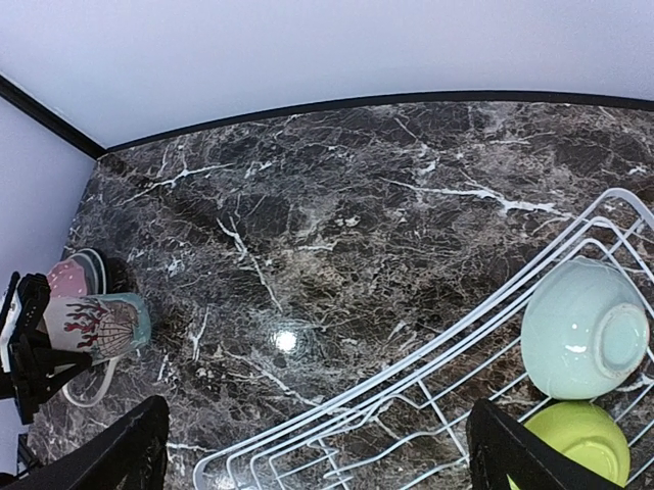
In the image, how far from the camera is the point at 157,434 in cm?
8.5

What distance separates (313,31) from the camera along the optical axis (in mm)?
368

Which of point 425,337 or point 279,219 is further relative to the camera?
point 279,219

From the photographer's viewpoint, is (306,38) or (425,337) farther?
(306,38)

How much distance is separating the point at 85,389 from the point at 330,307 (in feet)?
1.498

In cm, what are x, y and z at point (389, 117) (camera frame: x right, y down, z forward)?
(9.2, -16.2, 41.8)

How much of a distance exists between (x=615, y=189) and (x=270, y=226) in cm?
40.6

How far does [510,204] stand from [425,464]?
0.270 metres

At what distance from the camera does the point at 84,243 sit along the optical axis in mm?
603

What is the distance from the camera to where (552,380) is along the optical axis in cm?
21.2

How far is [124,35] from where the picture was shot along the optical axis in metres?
0.394

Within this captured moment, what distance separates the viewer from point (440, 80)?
400 mm

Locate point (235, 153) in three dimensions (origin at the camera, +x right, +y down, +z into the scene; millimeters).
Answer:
(-122, -138, 502)

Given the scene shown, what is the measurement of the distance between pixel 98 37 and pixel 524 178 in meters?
0.611

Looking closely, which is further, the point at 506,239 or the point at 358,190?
the point at 358,190

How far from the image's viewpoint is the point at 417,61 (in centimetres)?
38.1

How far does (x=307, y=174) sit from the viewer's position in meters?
0.435

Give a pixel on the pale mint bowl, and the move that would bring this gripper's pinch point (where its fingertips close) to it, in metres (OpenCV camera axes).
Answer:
(580, 342), offset (0.179, 0.014, 0.092)

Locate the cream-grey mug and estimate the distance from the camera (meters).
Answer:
(99, 324), 0.335 meters
